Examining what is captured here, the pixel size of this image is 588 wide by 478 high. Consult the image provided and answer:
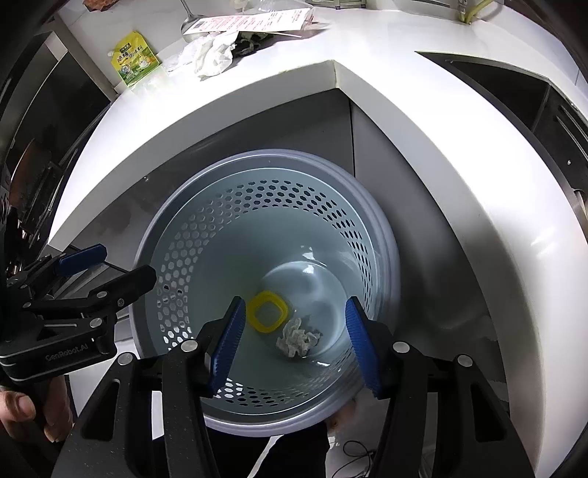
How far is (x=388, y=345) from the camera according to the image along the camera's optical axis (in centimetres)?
7.7

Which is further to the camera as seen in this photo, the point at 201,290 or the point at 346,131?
the point at 201,290

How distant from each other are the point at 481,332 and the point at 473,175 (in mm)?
107

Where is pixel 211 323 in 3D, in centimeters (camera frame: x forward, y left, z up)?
(9.1, 3.7, -3.2)

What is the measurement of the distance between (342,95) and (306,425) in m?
0.31

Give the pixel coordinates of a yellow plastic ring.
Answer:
(266,312)

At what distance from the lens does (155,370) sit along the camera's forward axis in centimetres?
6.4

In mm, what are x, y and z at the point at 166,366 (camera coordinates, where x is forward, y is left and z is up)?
(60, 44, -39)

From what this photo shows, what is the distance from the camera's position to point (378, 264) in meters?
0.16

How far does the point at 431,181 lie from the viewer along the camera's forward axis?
117mm

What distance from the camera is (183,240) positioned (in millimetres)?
261

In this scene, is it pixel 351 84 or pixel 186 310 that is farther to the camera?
pixel 186 310

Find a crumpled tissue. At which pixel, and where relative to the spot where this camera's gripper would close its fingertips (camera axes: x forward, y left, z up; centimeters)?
(297,338), offset (22.6, -0.2, -10.8)

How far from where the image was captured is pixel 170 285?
251 millimetres

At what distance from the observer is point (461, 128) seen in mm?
96

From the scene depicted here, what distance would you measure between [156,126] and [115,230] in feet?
0.64

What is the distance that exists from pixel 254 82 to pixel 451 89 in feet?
0.56

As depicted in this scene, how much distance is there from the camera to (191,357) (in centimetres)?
6.7

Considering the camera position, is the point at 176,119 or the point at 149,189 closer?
the point at 176,119
